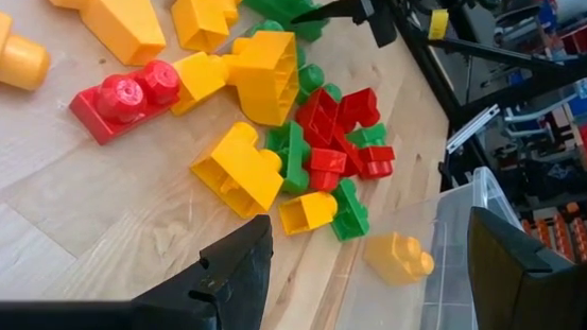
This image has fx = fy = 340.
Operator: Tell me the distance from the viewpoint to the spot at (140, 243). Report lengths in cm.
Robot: 23.0 cm or so.
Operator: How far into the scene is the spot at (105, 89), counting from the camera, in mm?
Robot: About 216 mm from the camera.
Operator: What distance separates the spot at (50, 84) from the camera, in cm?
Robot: Depth: 22.3 cm.
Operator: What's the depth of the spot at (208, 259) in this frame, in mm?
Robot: Depth: 76 mm.
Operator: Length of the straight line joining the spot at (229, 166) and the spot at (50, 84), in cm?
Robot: approx 12.5 cm
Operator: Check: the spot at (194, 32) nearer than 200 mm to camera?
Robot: No.
